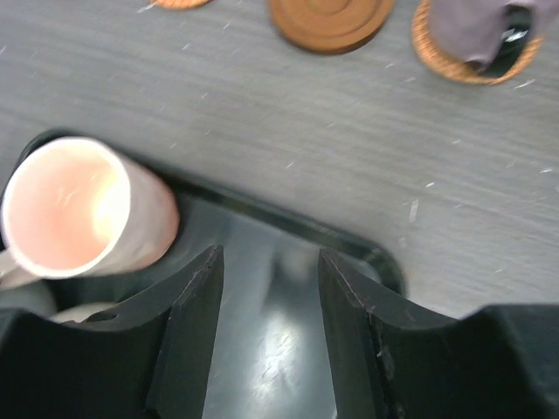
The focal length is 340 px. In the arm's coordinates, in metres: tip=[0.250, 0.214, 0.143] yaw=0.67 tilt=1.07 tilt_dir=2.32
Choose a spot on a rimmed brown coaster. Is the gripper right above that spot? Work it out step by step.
Rimmed brown coaster: pixel (452, 69)
Spot straight below the gripper: (295, 266)
Gap right in the image ≈ 0.130 m
Gap up in the image ≈ 0.157 m
Image right, in the arm's axes = (cos(yaw), sin(yaw)) = (cos(0.67), sin(0.67)) = (0.784, 0.621)
Image up, in the arm's axes = (-sin(yaw), cos(yaw)) = (-0.621, 0.784)
Move = gap right × image right + gap up × image up = 0.130 × (0.784, 0.621) + 0.157 × (-0.621, 0.784) = (0.004, 0.204) m
Goal = tip + move = (0.250, 0.214) + (0.004, 0.204) = (0.254, 0.418) m
Distance to move = √(0.004² + 0.204²) = 0.204 m
Lined up (within 0.02 m)? 0.204 ≥ 0.02, so no
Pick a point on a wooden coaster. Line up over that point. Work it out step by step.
Wooden coaster: pixel (323, 26)
Spot straight below the gripper: (295, 266)
Gap right in the image ≈ 0.027 m
Gap up in the image ≈ 0.203 m
Image right, in the arm's axes = (cos(yaw), sin(yaw)) = (cos(0.67), sin(0.67)) = (0.784, 0.621)
Image up, in the arm's axes = (-sin(yaw), cos(yaw)) = (-0.621, 0.784)
Move = gap right × image right + gap up × image up = 0.027 × (0.784, 0.621) + 0.203 × (-0.621, 0.784) = (-0.105, 0.176) m
Goal = tip + move = (0.250, 0.214) + (-0.105, 0.176) = (0.145, 0.390) m
Distance to move = √((-0.105)² + 0.176²) = 0.205 m
Already lined up (within 0.02 m)? 0.205 ≥ 0.02, so no
